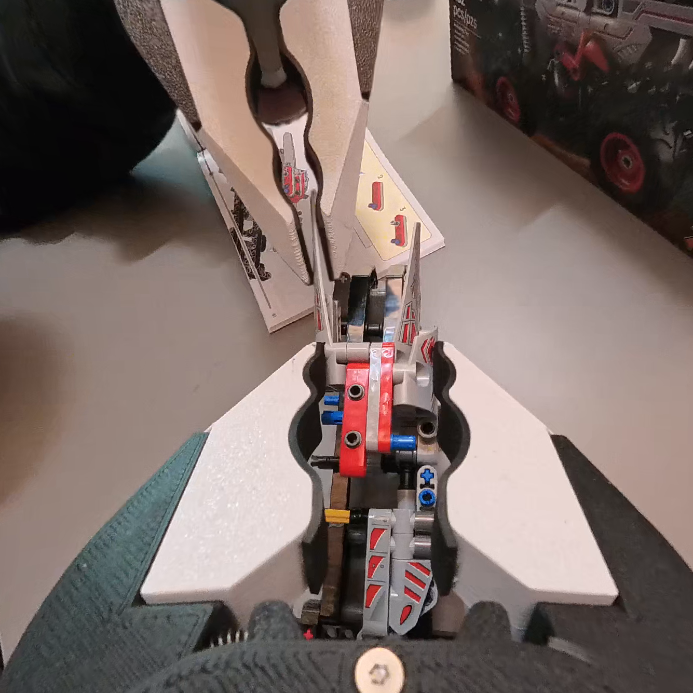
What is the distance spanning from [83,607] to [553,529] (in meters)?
0.073

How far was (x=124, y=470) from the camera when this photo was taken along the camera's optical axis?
25.7 centimetres

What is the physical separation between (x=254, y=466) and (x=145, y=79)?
29.7 cm

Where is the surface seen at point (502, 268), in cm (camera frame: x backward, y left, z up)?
(-25.4, -9.6, 4.6)

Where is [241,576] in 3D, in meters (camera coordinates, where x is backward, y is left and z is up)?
(-0.062, 0.016, -0.036)

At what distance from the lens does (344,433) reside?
5.26 inches

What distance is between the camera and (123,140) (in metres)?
0.328

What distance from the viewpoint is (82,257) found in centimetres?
35.4

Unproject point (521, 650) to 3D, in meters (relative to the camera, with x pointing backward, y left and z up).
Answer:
(-0.047, -0.022, -0.038)

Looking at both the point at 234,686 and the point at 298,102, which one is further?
the point at 298,102

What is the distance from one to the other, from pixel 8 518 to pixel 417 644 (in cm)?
31.0

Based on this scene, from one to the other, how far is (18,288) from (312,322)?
0.251 m

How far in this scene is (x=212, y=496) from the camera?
0.077 m

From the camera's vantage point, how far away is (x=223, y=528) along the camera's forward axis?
7.1 cm

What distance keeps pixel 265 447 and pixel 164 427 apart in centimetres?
20.2

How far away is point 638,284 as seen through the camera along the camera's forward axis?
226mm

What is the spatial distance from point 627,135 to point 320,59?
0.558ft

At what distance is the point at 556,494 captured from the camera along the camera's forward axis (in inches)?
2.87

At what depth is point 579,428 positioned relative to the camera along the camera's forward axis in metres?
0.200
